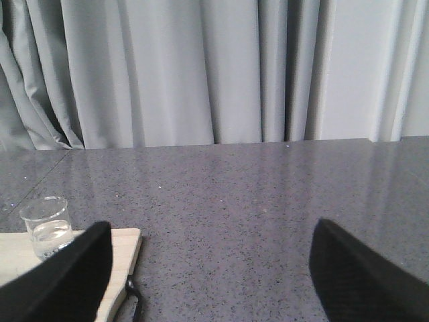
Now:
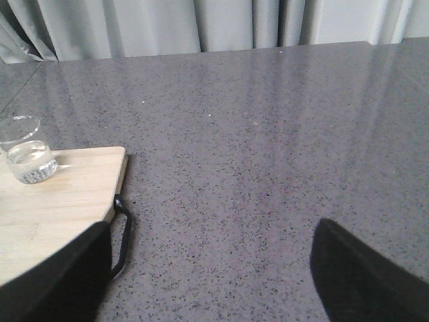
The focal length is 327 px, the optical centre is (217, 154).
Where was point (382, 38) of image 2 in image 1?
[381, 136]
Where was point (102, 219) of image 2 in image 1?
[113, 300]
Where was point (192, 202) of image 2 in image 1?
[202, 287]
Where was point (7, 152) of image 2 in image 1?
[32, 230]
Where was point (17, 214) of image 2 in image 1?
hidden
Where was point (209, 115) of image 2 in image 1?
[221, 201]
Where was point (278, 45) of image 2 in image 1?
[285, 139]
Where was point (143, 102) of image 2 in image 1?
[159, 187]
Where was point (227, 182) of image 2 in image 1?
[237, 267]
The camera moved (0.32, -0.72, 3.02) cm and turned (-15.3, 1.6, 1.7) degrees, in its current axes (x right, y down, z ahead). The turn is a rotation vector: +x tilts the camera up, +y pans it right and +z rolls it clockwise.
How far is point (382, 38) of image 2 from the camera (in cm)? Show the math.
Same point in image 1: (381, 136)
Lens distortion: small
Without the rotation = (381, 136) rotated by (15.3, -1.6, -1.7) degrees = (376, 41)
Disparity in x = 376 − 382 = -6 px, too small to triangulate
Estimated depth ≈ 68.7 cm
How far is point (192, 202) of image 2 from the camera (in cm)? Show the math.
Same point in image 1: (202, 287)
Lens distortion: small
Without the rotation = (202, 287) rotated by (15.3, -1.6, -1.7) degrees = (197, 194)
Disparity in y = 194 − 202 = -8 px, too small to triangulate
Estimated depth ≈ 35.5 cm
